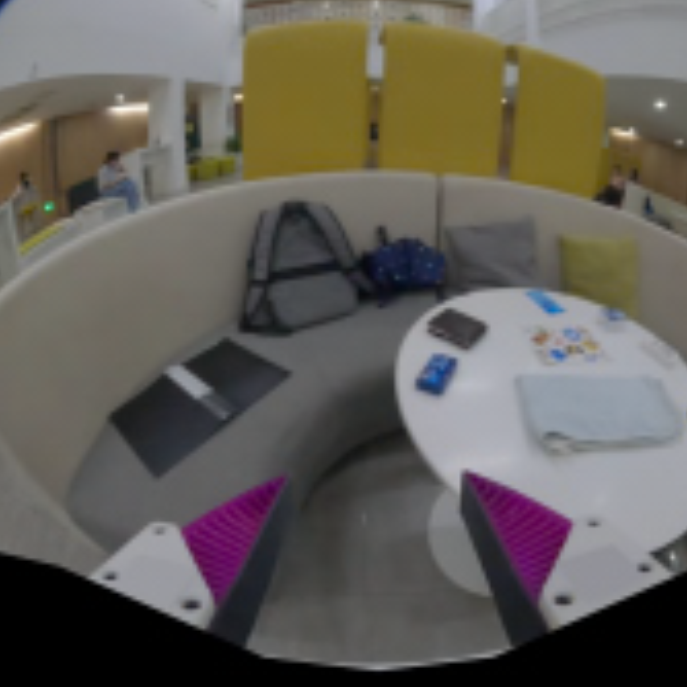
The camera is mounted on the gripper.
In this image, which is closer: the spot at (228, 109) or the spot at (331, 125)?
spot at (331, 125)
Would the spot at (178, 84) be farther from the viewpoint than the spot at (335, 417)?
Yep.
From the camera's point of view, how much farther is the spot at (623, 137) than the spot at (339, 409) (m)?
4.27
Compute the norm of the vector from the spot at (228, 109) to the spot at (339, 409). Use m.
7.76
From this vantage point, how far off is the spot at (553, 224) (m)?
1.38
